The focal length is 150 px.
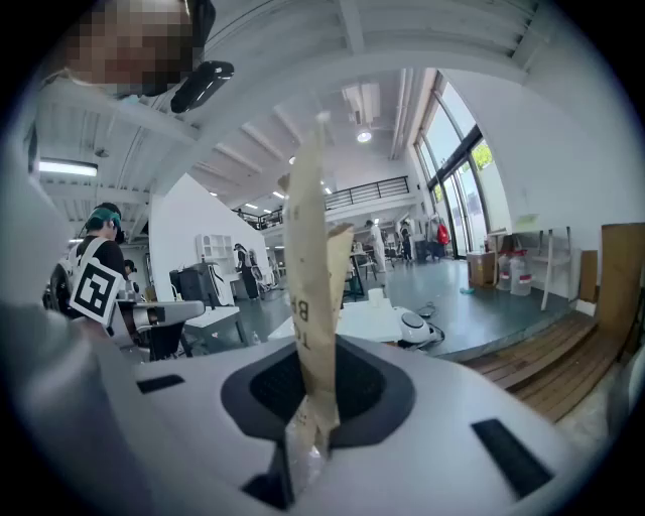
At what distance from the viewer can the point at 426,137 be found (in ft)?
10.196

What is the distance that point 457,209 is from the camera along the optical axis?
2884 mm

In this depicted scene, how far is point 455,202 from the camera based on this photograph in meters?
2.897
